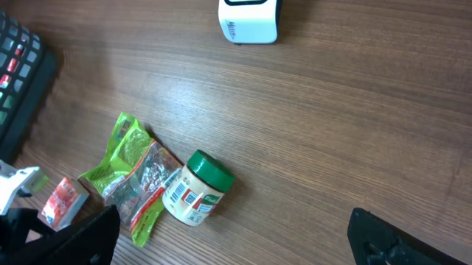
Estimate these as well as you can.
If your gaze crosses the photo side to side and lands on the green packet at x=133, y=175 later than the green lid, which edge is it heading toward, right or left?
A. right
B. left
B.
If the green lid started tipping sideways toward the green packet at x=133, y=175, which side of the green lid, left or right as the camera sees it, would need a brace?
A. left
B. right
A.
